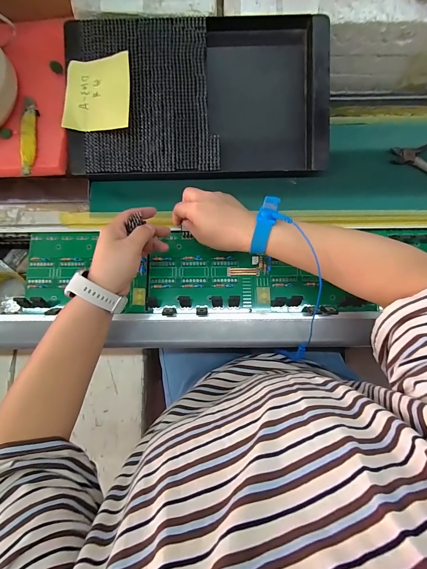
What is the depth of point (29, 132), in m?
0.405
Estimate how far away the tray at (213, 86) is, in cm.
41.0
